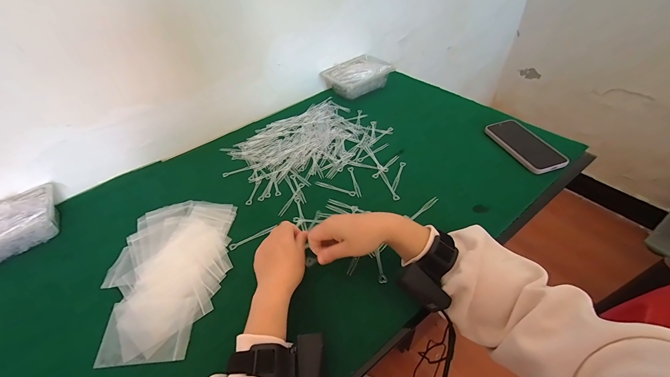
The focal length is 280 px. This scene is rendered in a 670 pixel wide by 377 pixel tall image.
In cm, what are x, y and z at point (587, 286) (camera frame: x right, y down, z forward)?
(100.6, 38.9, 113.5)

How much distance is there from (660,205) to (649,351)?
4.559 feet

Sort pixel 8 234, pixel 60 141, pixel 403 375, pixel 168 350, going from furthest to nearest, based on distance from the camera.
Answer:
pixel 403 375 > pixel 60 141 > pixel 8 234 > pixel 168 350

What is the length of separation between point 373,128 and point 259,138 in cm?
27.6

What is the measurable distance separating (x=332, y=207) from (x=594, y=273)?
49.19 inches

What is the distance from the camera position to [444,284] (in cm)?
36.3

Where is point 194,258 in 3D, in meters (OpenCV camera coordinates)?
(-0.223, 0.111, 0.451)

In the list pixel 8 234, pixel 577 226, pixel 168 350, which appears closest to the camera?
pixel 168 350

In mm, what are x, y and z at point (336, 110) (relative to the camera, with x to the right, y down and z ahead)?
(4, -203, 746)

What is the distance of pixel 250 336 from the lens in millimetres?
321

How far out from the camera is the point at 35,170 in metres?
0.56

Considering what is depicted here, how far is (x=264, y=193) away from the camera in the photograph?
0.56m

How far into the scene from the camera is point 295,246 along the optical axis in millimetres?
412

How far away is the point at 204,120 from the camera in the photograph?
2.248ft

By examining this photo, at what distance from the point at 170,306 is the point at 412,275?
1.120 ft

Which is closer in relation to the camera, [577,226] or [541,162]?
[541,162]

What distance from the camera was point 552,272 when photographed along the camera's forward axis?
120.3 cm

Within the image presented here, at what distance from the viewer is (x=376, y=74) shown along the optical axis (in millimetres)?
754

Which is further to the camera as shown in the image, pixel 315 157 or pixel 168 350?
pixel 315 157

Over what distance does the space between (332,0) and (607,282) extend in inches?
55.53

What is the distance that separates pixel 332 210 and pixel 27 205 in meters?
0.56

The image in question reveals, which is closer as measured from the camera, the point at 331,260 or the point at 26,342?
the point at 331,260

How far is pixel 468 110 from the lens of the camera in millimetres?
681
